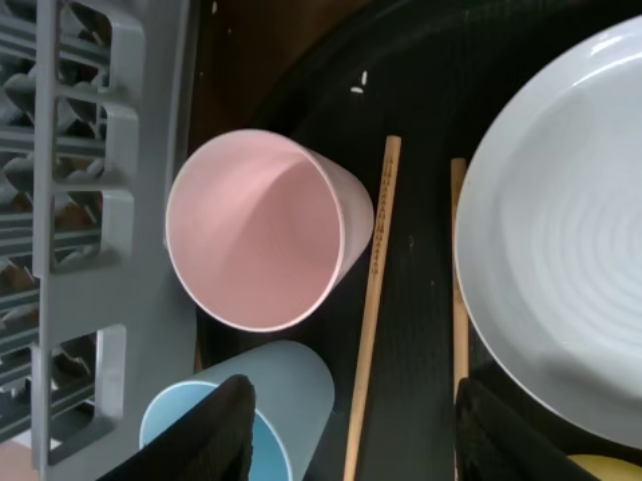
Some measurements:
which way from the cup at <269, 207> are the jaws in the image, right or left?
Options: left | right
right
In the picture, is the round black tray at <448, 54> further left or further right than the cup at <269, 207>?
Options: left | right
right
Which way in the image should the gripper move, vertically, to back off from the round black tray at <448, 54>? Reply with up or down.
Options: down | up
down
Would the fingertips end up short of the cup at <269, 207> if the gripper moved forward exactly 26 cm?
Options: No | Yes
No
